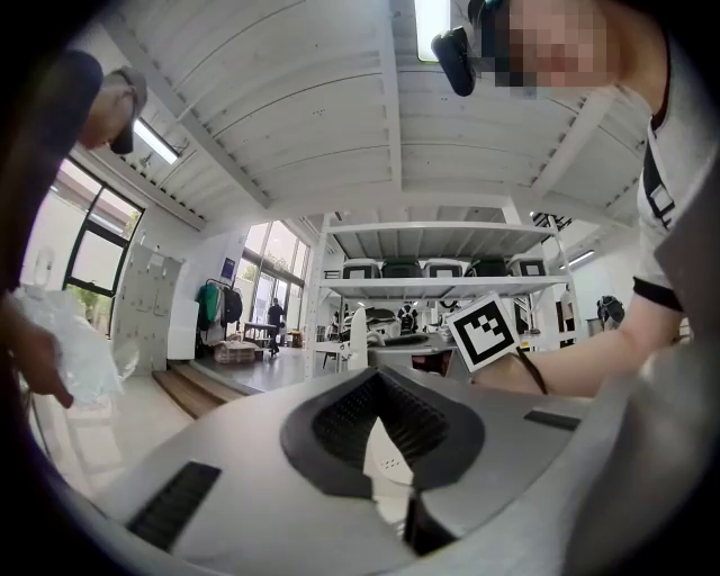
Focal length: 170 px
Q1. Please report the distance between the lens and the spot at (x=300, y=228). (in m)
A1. Roughly 4.895m from the viewpoint.

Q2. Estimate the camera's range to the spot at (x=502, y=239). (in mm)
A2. Looks like 1100mm.

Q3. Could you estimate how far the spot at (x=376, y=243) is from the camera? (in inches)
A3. About 53.5in.

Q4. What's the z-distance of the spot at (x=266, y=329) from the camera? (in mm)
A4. The camera is 3404mm from the spot at (x=266, y=329).

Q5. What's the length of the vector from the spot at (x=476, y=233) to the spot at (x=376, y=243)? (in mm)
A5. That's roughly 775mm.

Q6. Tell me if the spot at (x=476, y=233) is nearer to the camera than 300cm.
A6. yes

